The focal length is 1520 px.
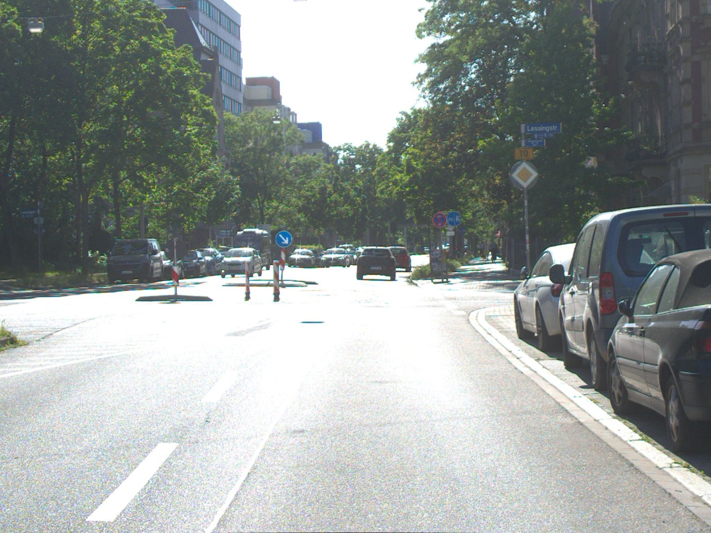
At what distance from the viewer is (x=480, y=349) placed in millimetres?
21617

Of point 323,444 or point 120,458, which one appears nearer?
point 120,458

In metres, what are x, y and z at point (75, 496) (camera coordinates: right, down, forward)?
(-1.67, 1.37, 9.11)

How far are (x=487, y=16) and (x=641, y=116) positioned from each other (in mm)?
10067

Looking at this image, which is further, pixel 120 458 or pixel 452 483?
pixel 120 458

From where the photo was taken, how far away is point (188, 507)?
8820mm

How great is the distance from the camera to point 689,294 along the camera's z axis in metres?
11.1

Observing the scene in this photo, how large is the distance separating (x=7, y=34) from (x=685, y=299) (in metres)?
48.9

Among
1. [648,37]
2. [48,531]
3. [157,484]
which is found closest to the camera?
[48,531]

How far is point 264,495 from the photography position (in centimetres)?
938

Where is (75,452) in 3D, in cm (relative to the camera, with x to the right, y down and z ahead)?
(-204, 135, 1104)

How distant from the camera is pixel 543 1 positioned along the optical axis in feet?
229

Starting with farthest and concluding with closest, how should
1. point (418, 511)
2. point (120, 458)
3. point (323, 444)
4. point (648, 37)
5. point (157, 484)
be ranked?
point (648, 37), point (323, 444), point (120, 458), point (157, 484), point (418, 511)

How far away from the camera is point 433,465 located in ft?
34.8

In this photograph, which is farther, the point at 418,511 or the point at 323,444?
the point at 323,444

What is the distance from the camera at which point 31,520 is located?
835 centimetres

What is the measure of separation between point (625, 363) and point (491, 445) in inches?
89.8

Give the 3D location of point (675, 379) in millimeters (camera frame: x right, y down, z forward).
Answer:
(2327, 814, 11095)

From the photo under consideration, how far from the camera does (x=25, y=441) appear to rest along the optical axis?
11.6 meters

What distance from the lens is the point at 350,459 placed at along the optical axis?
10768mm

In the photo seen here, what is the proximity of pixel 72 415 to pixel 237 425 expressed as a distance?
1620 mm

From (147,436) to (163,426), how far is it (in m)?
0.57

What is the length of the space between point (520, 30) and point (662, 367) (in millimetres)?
58094
